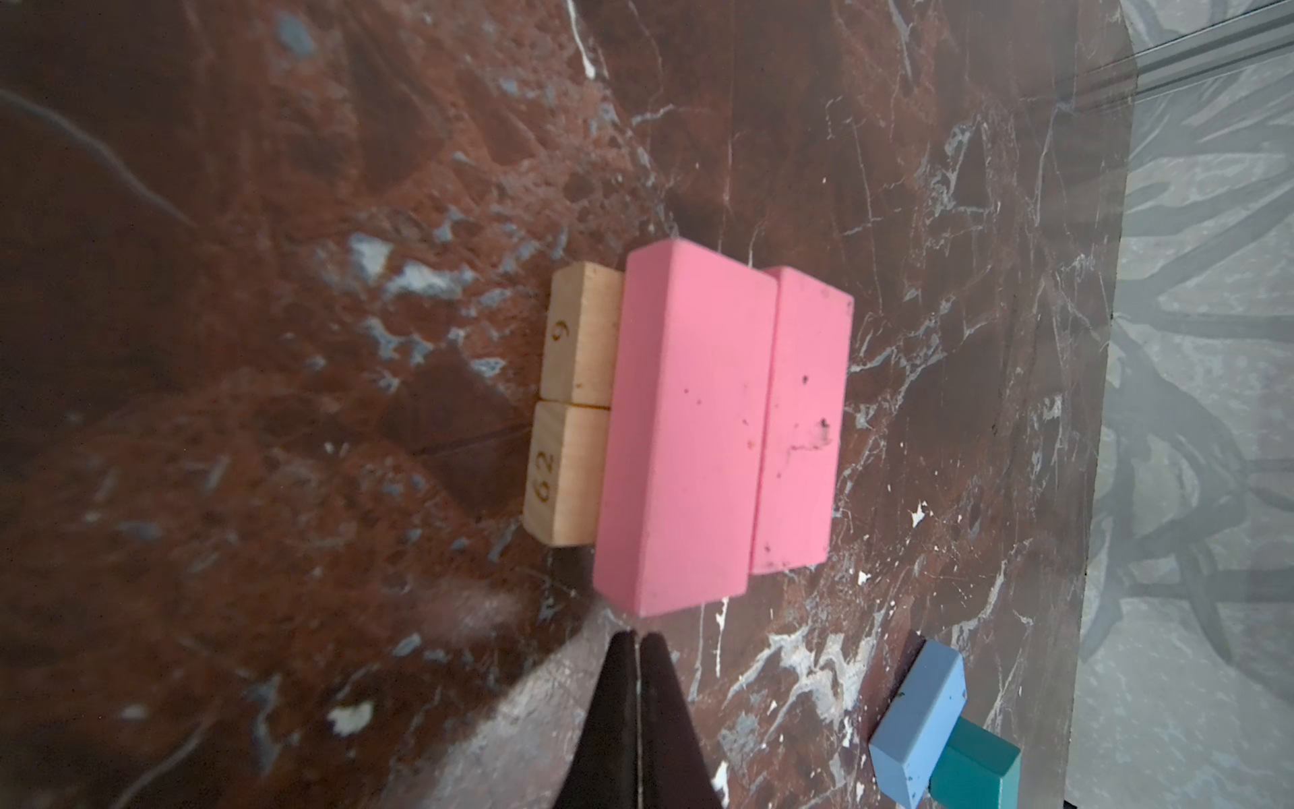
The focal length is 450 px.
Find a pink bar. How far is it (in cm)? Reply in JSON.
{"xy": [689, 394], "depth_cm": 8.0}
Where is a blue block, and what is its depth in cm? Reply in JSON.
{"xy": [914, 729], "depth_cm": 19.0}
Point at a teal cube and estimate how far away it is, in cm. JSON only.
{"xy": [977, 770], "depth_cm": 21.9}
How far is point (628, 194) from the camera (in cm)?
10.4
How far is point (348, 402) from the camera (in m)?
0.075
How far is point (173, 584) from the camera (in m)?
0.064
